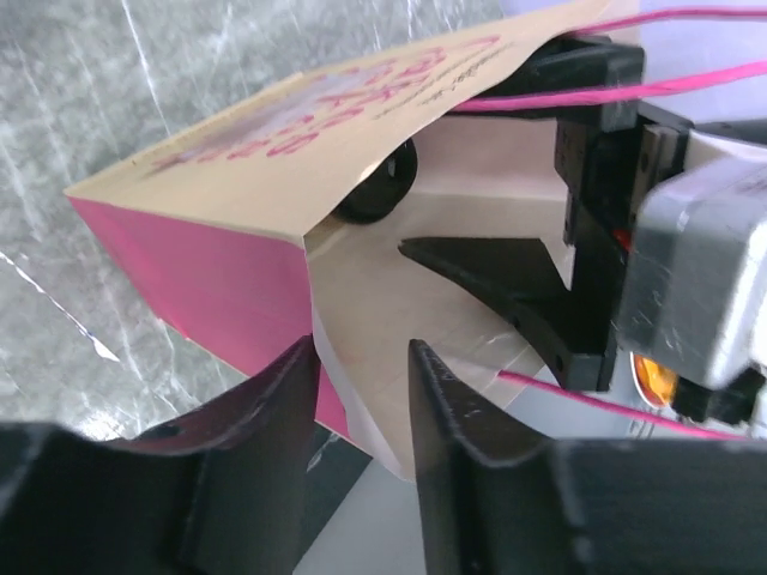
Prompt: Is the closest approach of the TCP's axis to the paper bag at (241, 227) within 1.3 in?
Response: No

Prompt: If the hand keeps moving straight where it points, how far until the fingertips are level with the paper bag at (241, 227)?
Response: 21 mm

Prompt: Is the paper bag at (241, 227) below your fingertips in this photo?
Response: No

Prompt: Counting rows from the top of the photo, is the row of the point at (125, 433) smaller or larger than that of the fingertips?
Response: Larger

